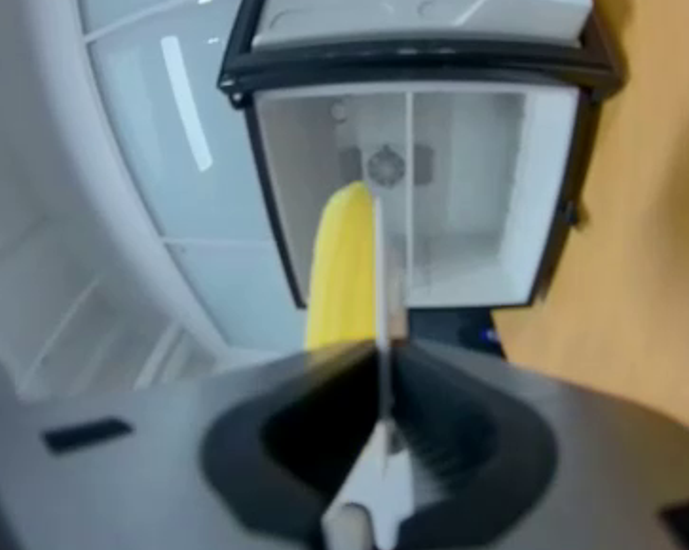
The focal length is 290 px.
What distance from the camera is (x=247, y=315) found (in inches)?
77.58

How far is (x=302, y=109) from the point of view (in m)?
0.428

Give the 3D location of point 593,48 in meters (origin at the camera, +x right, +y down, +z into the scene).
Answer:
(0.268, -0.232, 0.174)

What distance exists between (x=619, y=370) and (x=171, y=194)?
1.689 metres

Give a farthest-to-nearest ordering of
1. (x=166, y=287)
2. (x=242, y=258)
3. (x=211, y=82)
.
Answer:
(x=166, y=287)
(x=242, y=258)
(x=211, y=82)

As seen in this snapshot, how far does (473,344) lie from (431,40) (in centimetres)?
137.0

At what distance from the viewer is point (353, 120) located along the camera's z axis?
490 millimetres

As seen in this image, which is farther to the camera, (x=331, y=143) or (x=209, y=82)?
(x=209, y=82)

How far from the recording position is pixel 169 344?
2172 millimetres

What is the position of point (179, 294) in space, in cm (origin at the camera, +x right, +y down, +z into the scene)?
(-116.3, 17.7, 195.7)

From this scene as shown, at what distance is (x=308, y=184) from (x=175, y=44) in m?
0.939

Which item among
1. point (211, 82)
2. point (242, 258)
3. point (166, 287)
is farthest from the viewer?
point (166, 287)

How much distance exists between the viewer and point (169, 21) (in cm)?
72.2

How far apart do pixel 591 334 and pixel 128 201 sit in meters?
1.979

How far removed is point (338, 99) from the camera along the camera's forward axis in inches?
18.38

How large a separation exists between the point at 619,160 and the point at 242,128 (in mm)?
1158

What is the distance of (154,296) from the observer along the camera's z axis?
206.0 cm

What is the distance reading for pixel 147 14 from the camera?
70.2cm

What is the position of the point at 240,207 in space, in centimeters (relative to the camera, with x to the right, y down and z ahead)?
(-49.5, -30.0, 129.5)

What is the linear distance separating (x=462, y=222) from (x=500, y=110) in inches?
10.27

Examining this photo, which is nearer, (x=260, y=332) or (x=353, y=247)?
(x=353, y=247)

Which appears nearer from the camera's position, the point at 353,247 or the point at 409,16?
the point at 353,247

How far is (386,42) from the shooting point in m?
0.217
